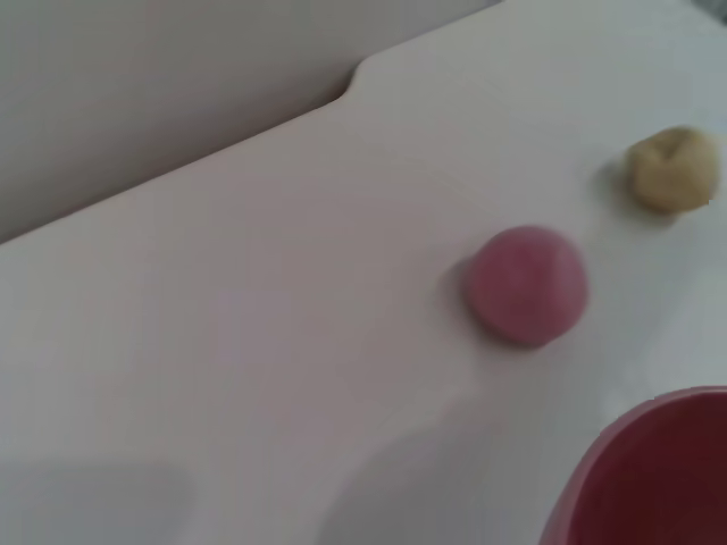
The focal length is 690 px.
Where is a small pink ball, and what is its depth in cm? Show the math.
Position in the image: (525, 285)
Endpoints: (479, 322), (576, 249)
Apparent size = √((576 − 479)² + (322 − 249)²) = 121 px
Physical size ≈ 6.3 cm
Depth = focal length × physical size / apparent size = 690 × 6.3 / 121 = 35.9 cm
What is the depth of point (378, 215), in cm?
41.0
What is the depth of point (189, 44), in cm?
37.0
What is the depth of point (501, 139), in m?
0.48
